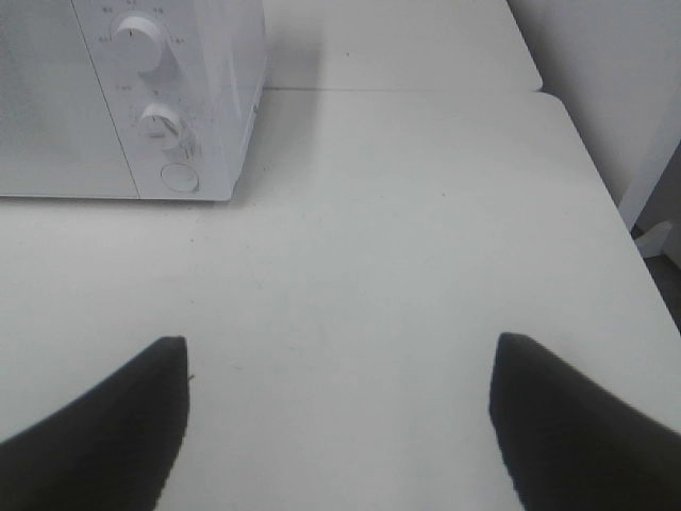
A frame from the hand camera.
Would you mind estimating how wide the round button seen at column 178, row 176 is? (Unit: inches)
1.4 in
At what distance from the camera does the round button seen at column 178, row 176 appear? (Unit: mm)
519 mm
